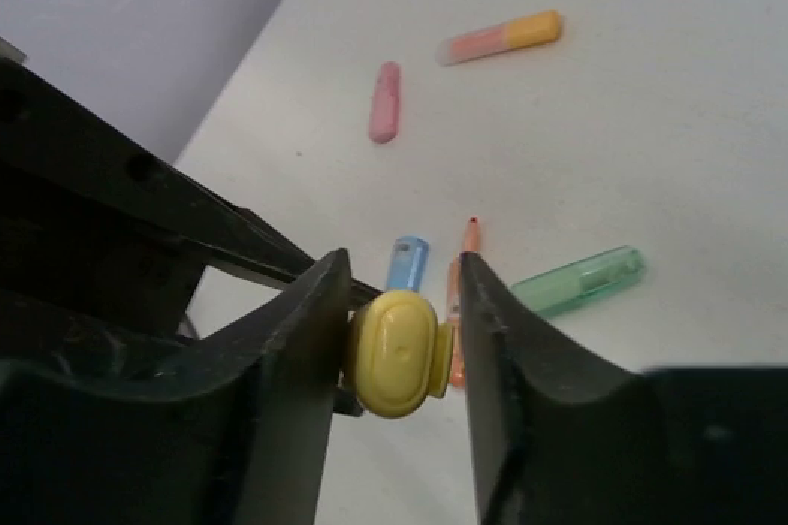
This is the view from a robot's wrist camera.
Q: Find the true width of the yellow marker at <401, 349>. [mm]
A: 21 millimetres.
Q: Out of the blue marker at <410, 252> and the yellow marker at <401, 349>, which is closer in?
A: The yellow marker.
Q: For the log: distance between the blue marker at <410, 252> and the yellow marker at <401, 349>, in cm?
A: 32.2 centimetres.
